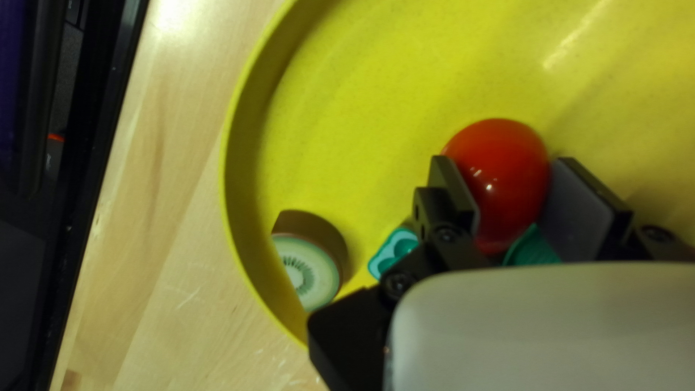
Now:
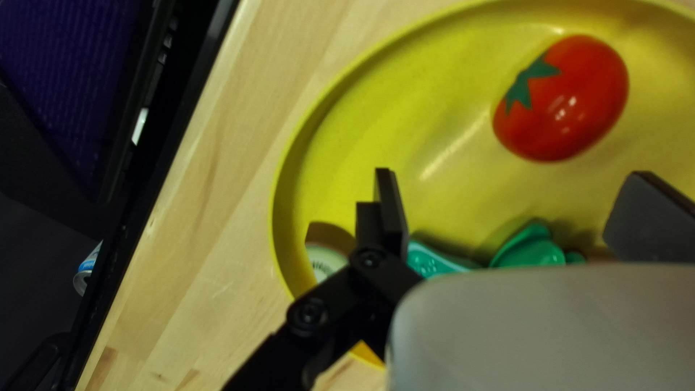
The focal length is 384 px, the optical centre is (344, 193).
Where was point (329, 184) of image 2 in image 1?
[299, 162]
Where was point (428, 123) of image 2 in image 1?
[414, 74]
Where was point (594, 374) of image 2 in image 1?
on the gripper
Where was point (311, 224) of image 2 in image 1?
[281, 212]
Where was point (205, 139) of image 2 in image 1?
[146, 112]
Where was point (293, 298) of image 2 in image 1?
[267, 307]
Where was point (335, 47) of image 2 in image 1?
out of view
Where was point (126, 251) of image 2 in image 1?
[74, 256]
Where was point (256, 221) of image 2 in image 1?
[218, 213]
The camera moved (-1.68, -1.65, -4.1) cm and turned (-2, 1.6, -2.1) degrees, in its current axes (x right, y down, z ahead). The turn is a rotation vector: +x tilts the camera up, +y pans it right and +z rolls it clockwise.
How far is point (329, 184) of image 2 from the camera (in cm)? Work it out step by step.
In image 1: (299, 162)
Lens distortion: small
With the camera's turn undone = (299, 162) rotated by (2, -1.6, 2.1) degrees = (289, 146)
Parallax in x = 289 - 329 = -40 px
Pixels from centre = 289 - 344 = -55 px
Depth = (focal length * move right - pixels from centre * move ahead) / parallax = (384 * (-1.68) - (-55) * (-4.1)) / (-40) = (-645.12 - 225.5) / (-40) = -870.62 / (-40) = 21.8 cm
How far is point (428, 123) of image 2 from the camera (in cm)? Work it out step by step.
In image 1: (414, 74)
Lens distortion: small
With the camera's turn undone = (414, 74) rotated by (2, -1.6, 2.1) degrees = (408, 62)
Parallax in y = 62 - 123 = -61 px
Pixels from centre = 62 - 193 = -131 px
Depth = (focal length * move down - pixels from centre * move ahead) / parallax = (384 * (-1.65) - (-131) * (-4.1)) / (-61) = (-633.6 - 537.1) / (-61) = -1170.7 / (-61) = 19.2 cm
